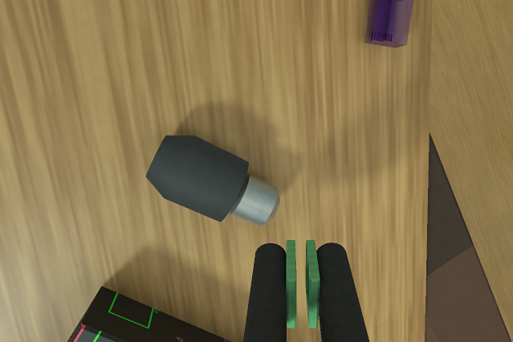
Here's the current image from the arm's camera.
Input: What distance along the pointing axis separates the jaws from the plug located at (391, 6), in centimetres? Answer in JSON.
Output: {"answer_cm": 4.0}
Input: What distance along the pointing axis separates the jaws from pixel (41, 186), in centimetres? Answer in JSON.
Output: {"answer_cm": 1.9}
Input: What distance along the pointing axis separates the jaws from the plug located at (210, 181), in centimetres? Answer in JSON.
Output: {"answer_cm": 1.0}
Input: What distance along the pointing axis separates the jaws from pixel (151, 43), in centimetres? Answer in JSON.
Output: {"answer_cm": 3.4}
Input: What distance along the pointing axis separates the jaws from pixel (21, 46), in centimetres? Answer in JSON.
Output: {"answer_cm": 2.6}
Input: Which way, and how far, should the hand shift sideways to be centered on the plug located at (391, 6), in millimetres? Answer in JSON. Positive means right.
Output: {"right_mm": 28}
